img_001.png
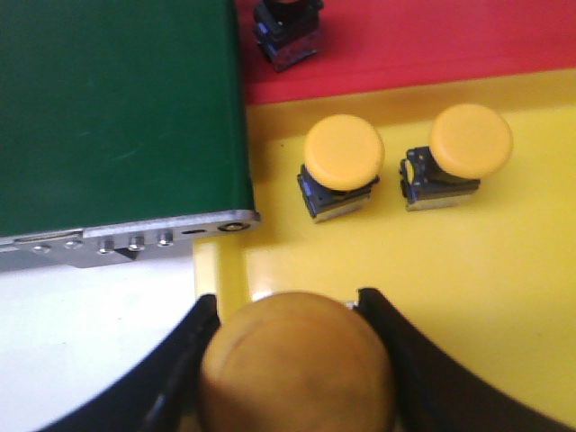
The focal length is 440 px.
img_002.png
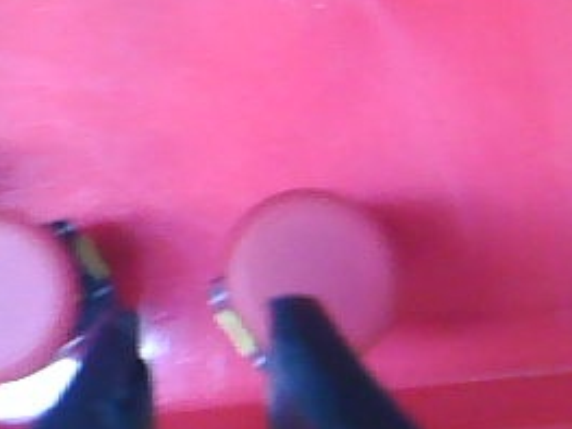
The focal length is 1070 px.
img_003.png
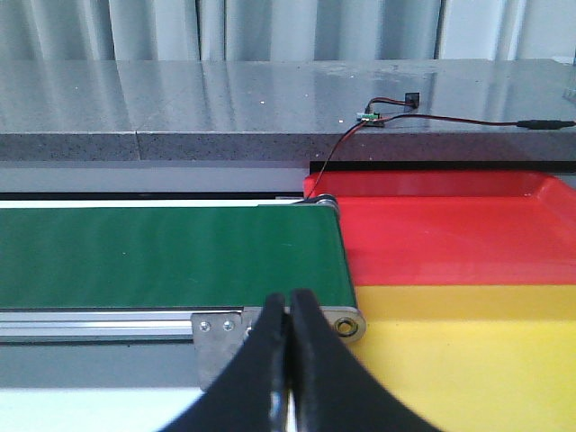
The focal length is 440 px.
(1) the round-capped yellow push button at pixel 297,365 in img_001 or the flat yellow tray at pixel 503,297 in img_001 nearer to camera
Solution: round-capped yellow push button
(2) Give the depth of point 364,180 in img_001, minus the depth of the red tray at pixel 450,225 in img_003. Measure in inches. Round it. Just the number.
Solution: -13
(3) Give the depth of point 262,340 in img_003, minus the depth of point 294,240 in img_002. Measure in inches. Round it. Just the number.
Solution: -6
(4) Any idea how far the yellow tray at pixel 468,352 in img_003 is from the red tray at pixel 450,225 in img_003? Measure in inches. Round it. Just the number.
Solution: 8
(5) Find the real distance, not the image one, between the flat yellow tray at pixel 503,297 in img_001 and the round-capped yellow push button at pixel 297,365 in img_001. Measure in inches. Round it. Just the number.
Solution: 8
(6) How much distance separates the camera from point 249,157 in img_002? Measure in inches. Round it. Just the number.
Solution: 12
